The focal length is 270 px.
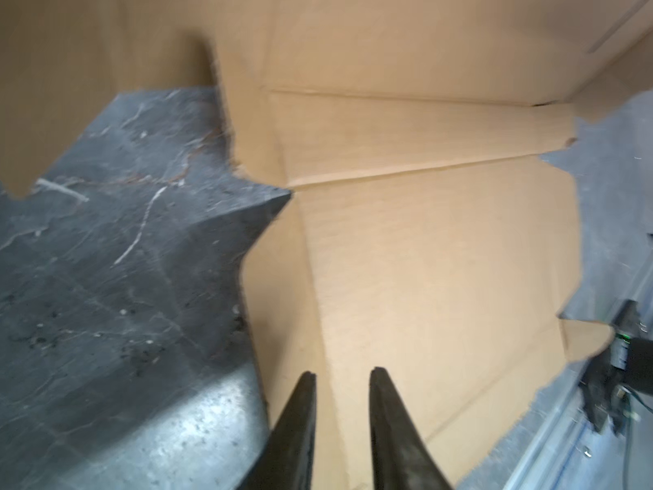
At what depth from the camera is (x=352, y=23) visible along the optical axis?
112 mm

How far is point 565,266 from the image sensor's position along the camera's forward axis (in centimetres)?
28.6

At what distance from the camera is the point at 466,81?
0.178 m

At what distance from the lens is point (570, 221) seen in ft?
0.970

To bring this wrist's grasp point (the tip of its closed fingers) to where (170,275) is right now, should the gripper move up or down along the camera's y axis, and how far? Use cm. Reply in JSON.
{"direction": "up", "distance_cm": 3.5}

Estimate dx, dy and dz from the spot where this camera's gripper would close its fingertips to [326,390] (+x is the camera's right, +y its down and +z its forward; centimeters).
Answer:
(-0.5, 2.5, 5.3)

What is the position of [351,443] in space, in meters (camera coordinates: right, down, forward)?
(0.015, 0.103, 0.157)

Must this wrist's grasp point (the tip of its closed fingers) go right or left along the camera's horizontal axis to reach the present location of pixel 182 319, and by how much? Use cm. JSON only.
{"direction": "left", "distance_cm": 6.6}

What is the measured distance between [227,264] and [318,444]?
9.8cm

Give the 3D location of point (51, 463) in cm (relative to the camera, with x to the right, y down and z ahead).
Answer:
(-9.4, 7.0, 10.4)

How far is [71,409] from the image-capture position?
0.347ft

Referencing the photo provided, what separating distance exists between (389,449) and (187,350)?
0.094 meters

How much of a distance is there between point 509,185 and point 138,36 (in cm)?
26.2

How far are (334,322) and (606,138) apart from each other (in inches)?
19.18

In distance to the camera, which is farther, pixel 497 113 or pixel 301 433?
pixel 497 113

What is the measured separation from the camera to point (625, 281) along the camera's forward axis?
1.272ft

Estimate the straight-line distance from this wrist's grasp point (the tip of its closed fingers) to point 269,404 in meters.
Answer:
0.052

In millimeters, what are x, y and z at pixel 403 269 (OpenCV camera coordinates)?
(49, 14, 169)

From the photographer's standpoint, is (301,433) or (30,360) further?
(30,360)

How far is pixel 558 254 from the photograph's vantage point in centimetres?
27.7

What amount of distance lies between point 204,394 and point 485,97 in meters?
0.261

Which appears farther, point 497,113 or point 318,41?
point 497,113

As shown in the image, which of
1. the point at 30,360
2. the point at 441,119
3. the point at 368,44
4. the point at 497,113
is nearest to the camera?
the point at 30,360

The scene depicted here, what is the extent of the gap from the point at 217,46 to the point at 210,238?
0.072 m

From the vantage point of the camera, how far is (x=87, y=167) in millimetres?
106

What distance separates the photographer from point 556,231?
275 mm

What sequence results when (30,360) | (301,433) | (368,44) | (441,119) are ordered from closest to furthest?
1. (301,433)
2. (30,360)
3. (368,44)
4. (441,119)
